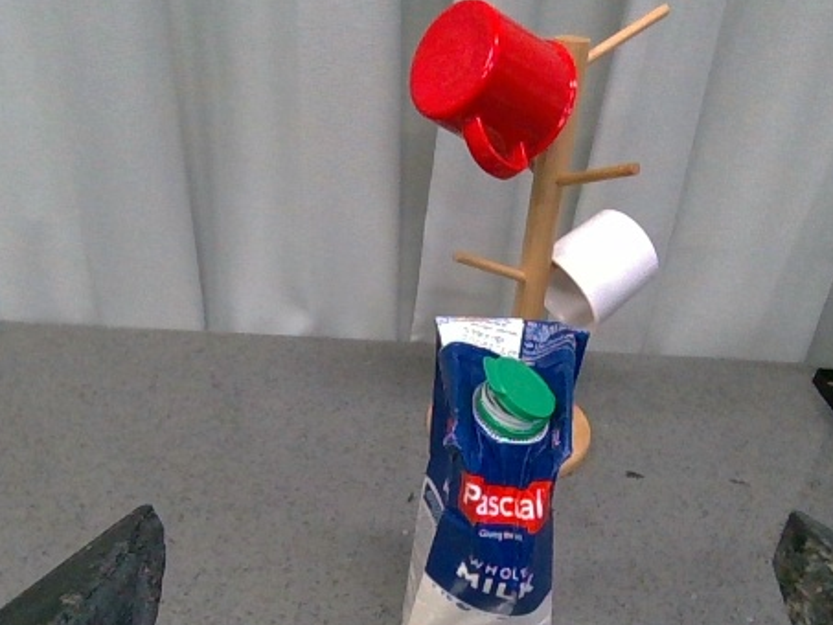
Operator: Find the true width of the cup @ (497,85).
Robot: ~3.7 inches.
